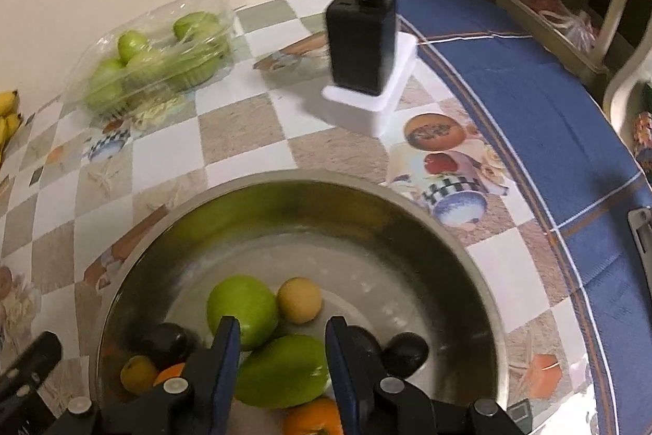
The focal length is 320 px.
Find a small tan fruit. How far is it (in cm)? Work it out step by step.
Position in the image: (300, 300)
Endpoints: (293, 277), (307, 322)
Size in the image = sqrt((307 - 293)**2 + (322 - 277)**2) = 47 px
Actual size ~ 2.6 cm
Depth = focal length * actual size / size in the image = 320 * 2.6 / 47 = 17.7 cm
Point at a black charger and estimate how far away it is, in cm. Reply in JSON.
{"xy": [363, 37], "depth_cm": 15.9}
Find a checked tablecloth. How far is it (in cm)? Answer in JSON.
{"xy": [240, 136], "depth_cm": 24.7}
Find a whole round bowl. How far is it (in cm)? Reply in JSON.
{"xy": [464, 261], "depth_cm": 14.8}
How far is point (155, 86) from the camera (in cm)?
26.5
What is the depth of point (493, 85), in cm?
22.7
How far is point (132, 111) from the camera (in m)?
0.290
